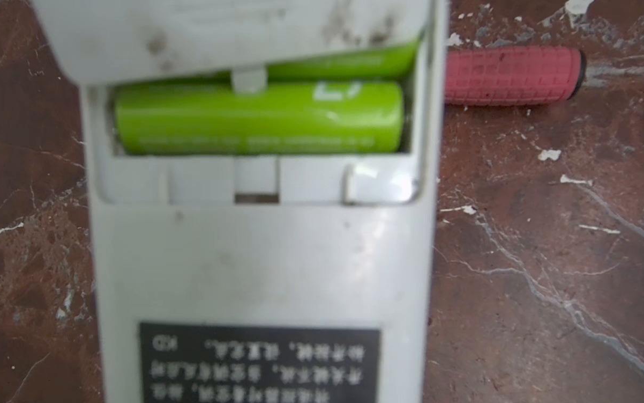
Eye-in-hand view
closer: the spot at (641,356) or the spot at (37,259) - The spot at (641,356)
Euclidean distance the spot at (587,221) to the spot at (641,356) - 55 millimeters
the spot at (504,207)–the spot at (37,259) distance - 253 millimeters
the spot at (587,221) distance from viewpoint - 176 millimeters
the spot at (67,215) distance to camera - 194 millimeters
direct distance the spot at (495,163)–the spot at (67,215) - 230 millimeters
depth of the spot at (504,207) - 180 millimeters
